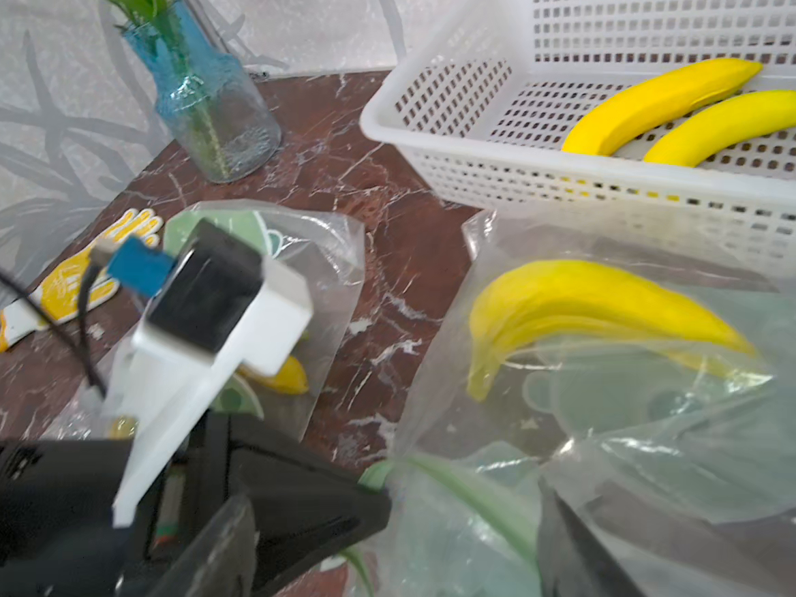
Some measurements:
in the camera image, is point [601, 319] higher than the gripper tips Yes.
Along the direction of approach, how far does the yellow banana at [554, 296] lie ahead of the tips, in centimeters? 17.0 centimeters.
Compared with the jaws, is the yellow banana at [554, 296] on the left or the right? Going by the photo, right.
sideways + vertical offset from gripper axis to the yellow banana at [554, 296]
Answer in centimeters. The gripper should go 9.4 centimeters to the right and 5.4 centimeters down.
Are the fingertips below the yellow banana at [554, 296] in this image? Yes.
